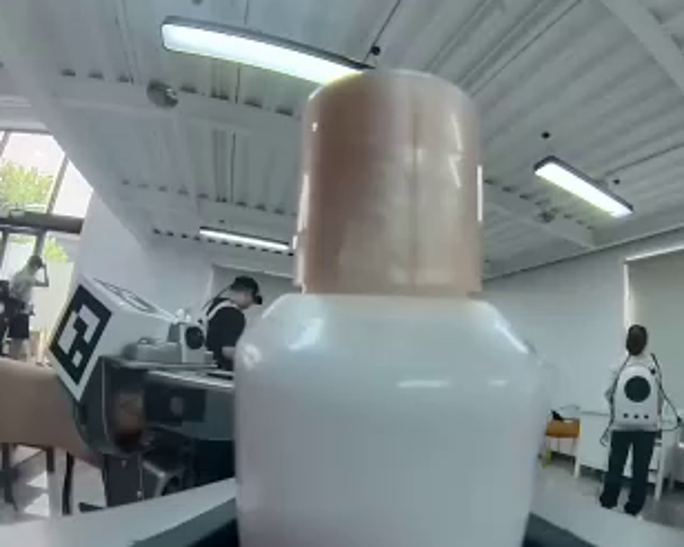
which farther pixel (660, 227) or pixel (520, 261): pixel (520, 261)
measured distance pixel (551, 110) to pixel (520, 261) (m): 3.4
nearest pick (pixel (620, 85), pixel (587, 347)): pixel (620, 85)
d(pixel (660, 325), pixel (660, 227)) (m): 1.2
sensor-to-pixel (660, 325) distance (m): 3.0
